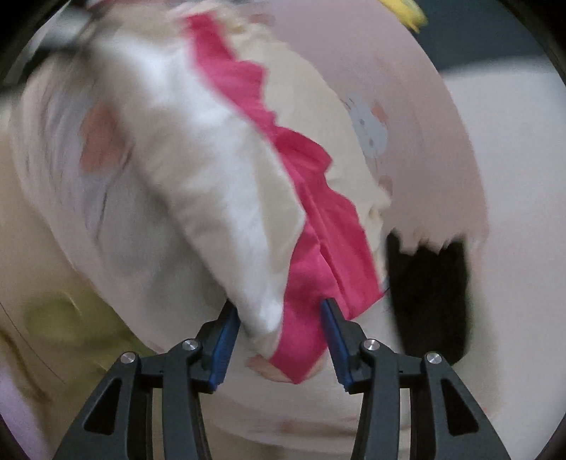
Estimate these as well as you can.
range to the surface at 369,119 (mm):
460
farther from viewpoint the surface at 209,234 vs the surface at 440,108:
surface at 440,108
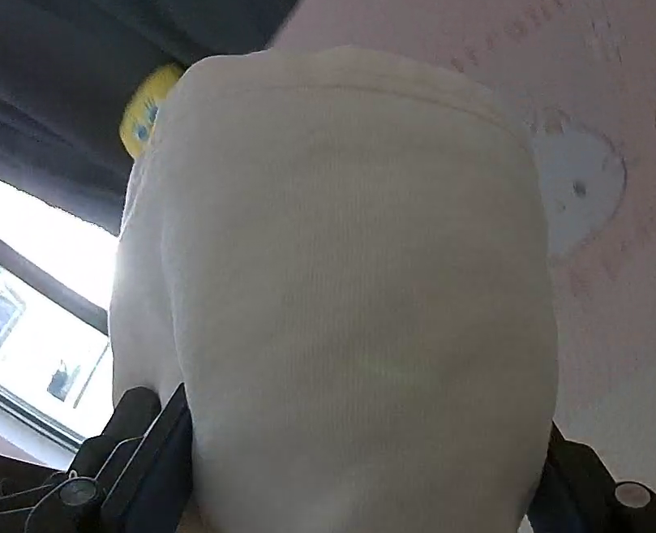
range to the surface at 233,285 (mm):
97
farther from viewpoint the surface at 291,299 vs the surface at 297,31:
surface at 297,31
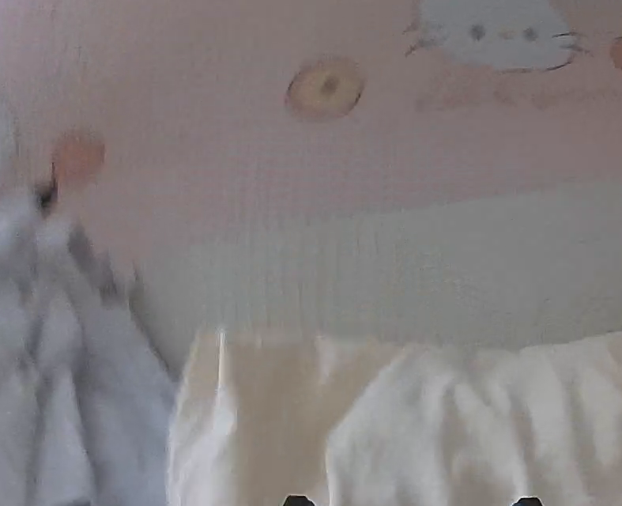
range to the surface at 617,0 (mm):
415
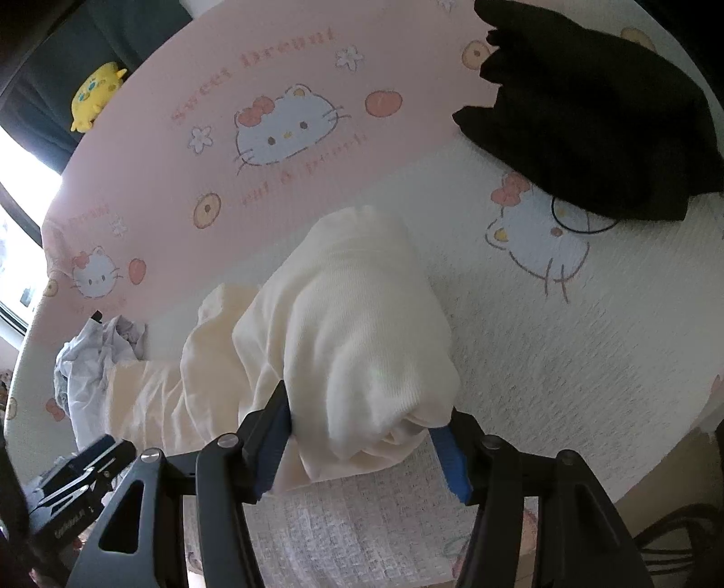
range to the surface at 297,353 (mm):
104
